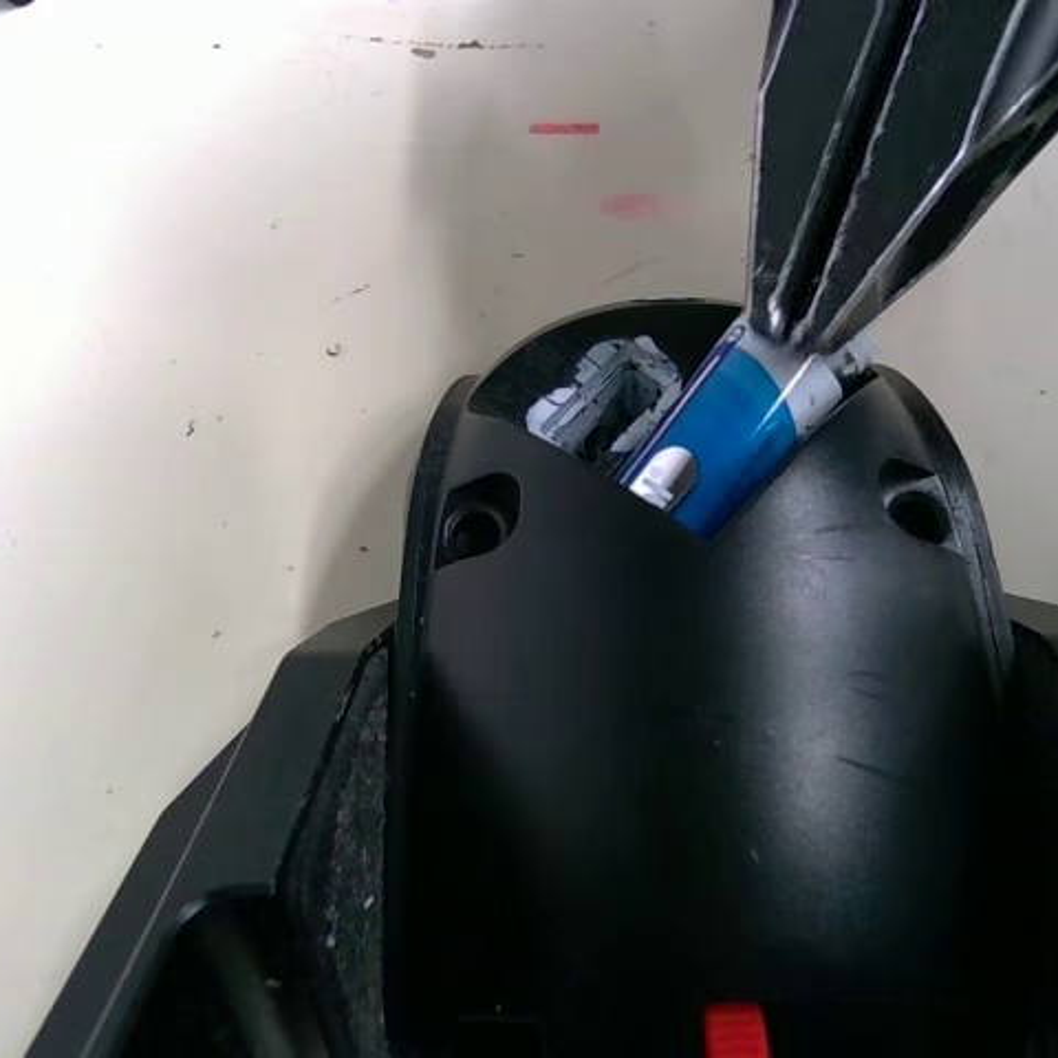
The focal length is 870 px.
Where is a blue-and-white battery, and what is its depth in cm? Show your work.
Location: (759, 397)
Endpoints: (696, 374), (796, 450)
Size in pixels = sqrt((796 - 696)^2 + (450 - 374)^2) = 126 px
Real size: about 1.2 cm
Distance from the camera = focal length * real size / size in pixels = 870 * 1.2 / 126 = 8.3 cm
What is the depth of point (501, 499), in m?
0.09
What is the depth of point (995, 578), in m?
0.08
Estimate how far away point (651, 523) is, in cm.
8.1
